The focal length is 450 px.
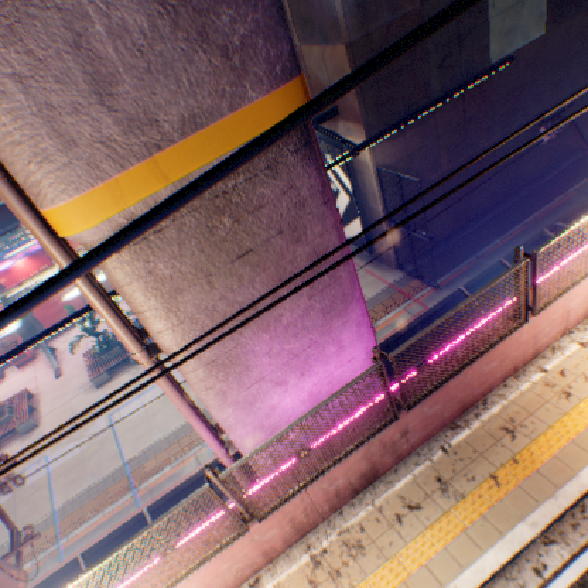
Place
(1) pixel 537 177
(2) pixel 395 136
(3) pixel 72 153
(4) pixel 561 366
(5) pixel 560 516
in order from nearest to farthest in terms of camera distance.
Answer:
1. (3) pixel 72 153
2. (5) pixel 560 516
3. (4) pixel 561 366
4. (2) pixel 395 136
5. (1) pixel 537 177

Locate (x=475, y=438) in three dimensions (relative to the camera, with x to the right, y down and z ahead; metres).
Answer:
(2.81, 2.26, 6.65)

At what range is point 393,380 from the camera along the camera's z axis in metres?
16.9

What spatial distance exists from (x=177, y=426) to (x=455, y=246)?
14.4 m

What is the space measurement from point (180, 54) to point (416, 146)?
15.5m

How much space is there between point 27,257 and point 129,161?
75.4ft

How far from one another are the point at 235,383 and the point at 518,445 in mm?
4308

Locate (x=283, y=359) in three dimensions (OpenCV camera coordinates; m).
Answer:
(-0.16, 1.06, 6.98)

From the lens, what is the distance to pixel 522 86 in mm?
20139

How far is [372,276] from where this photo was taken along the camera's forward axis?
69.0 feet

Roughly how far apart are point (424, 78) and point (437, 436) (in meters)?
15.0

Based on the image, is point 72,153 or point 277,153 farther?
point 277,153

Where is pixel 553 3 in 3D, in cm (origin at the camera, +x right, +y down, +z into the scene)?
(1028, -1126, 1922)

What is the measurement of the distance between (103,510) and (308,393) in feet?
40.5

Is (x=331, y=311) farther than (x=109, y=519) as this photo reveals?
No

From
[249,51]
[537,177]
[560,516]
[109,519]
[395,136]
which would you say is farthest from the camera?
[537,177]

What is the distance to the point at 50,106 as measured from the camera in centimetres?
444

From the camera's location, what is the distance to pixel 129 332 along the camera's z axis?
19.9 ft

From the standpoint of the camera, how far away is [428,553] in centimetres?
557

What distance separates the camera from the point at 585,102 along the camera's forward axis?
885 inches

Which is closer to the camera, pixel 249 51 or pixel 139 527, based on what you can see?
pixel 249 51

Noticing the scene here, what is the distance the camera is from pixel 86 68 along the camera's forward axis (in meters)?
4.47

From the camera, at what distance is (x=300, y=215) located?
6.16 metres
